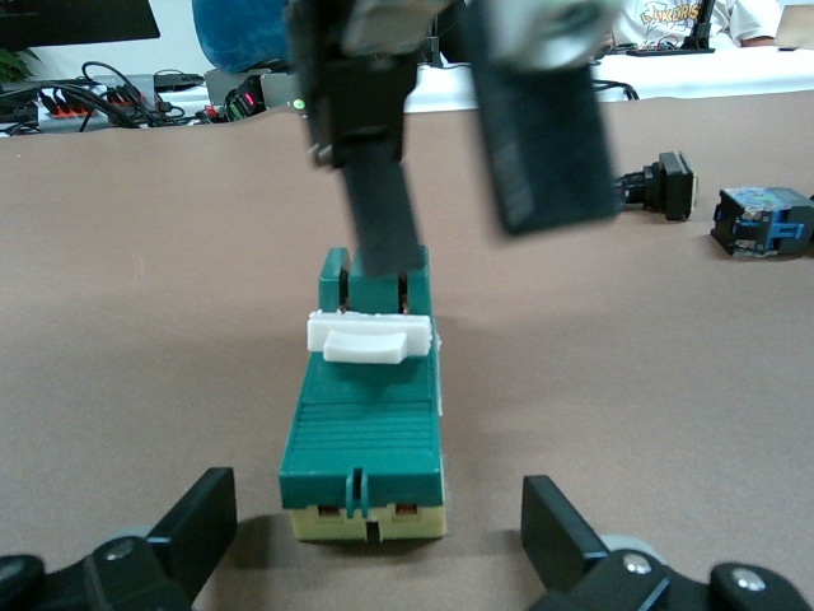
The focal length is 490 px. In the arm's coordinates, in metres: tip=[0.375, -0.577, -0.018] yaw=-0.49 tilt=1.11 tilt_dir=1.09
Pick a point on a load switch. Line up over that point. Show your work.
Load switch: at (368, 419)
Spot straight below the gripper: (380, 497)
Error right in the picture ≈ 0.000 m
Error up in the picture ≈ -0.004 m
Picture right, in the arm's axes = (cos(yaw), sin(yaw)) = (cos(-0.49), sin(-0.49)) = (0.882, -0.471)
Picture up, in the arm's axes = (-sin(yaw), cos(yaw)) = (0.471, 0.882)
Move = error right · picture right + error up · picture up = 0.000 · (0.882, -0.471) + (-0.004) · (0.471, 0.882) = (-0.002, -0.004) m
Target = tip + move = (0.375, -0.577) + (-0.002, -0.004) = (0.373, -0.581) m
Distance to move = √((-0.002)² + (-0.004)²) = 0.004 m
Lined up before moving (within 0.02 m)? 0.004 < 0.02, so yes
